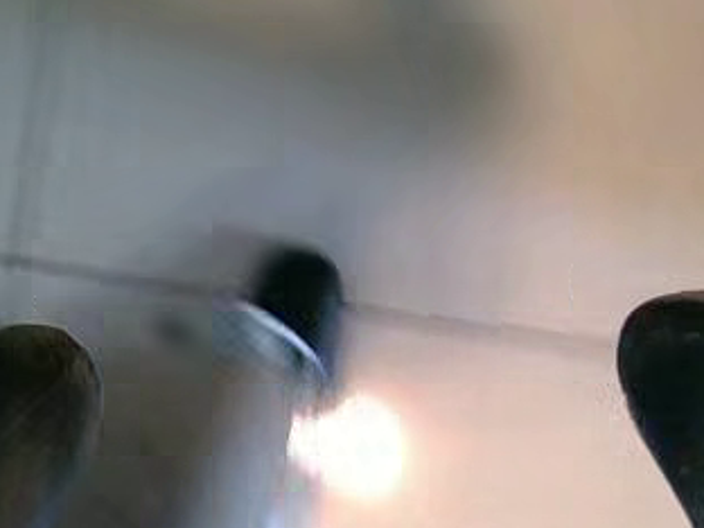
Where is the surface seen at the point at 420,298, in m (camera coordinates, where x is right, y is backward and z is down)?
(0.044, -0.599, 0.022)

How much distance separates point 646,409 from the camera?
0.318ft

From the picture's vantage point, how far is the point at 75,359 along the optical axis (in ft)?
0.327

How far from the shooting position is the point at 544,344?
1.973 feet

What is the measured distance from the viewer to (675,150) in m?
0.602

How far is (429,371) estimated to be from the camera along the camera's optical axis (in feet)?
1.963

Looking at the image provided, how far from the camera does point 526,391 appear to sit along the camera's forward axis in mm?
601

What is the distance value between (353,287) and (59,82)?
23.6 cm

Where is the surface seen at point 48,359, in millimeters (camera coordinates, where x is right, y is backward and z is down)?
(-31, -91, 10)

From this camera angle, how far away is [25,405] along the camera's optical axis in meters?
0.082

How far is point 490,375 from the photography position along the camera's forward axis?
600 mm

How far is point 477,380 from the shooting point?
1.968ft

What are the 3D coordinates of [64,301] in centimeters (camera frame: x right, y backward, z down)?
(-18.9, -58.7, 2.4)

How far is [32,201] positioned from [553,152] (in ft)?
1.120
